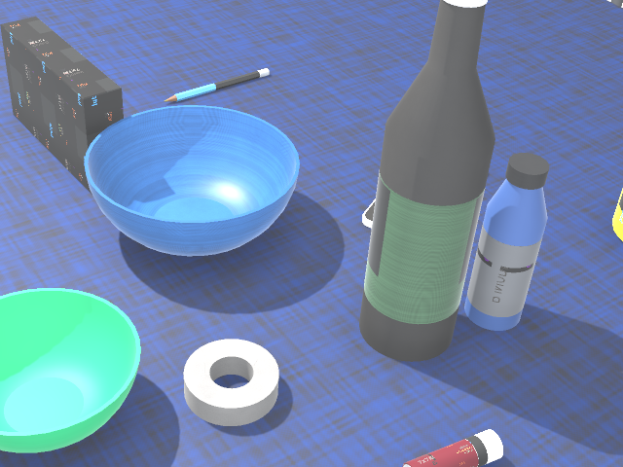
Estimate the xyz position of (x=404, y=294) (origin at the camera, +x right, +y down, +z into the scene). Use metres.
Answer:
(0.068, 0.045, 0.690)

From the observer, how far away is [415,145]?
62.0 centimetres

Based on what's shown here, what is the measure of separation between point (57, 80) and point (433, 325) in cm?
40.5

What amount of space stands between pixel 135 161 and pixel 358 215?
21.3cm

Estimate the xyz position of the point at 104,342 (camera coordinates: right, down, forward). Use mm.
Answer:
(-152, 80, 687)

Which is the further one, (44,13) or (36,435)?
(44,13)

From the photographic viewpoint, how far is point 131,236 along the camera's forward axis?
30.46 inches

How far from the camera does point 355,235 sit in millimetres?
853

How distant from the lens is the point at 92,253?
0.81 m

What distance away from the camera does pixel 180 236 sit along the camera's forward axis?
74.6 centimetres

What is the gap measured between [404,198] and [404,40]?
582 mm

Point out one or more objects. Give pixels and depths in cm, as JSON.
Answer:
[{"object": "pencil", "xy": [219, 85], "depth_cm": 104.4}, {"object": "battery", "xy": [463, 452], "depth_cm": 63.6}]

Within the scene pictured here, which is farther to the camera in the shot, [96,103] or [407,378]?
[96,103]

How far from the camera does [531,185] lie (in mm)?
687

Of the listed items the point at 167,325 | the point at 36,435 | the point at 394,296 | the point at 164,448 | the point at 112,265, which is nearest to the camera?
the point at 36,435

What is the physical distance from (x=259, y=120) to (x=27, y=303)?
0.935 feet

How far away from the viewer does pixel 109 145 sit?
840 millimetres

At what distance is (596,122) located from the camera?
3.439 ft
